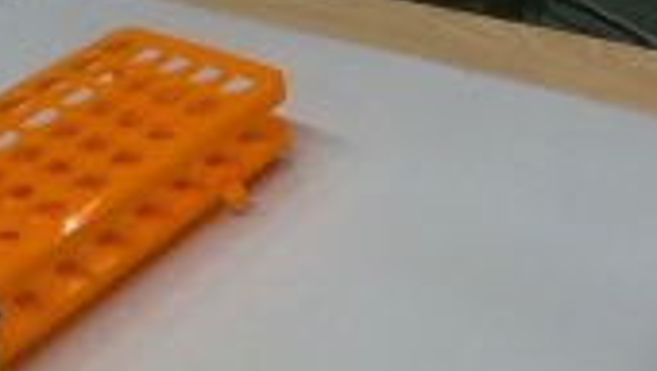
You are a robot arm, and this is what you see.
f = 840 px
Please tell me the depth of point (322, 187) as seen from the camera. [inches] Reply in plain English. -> The distance between the lens and point (322, 187) is 15.9 in.
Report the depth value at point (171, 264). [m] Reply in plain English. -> Measured from the camera, point (171, 264) is 0.372 m away.
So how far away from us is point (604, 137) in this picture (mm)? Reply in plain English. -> Along the camera's viewing axis, point (604, 137) is 406 mm out.
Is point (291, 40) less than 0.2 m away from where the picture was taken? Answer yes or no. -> No
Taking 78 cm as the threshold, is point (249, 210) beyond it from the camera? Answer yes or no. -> No
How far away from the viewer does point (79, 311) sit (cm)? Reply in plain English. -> Point (79, 311) lies at roughly 35.5 cm from the camera.
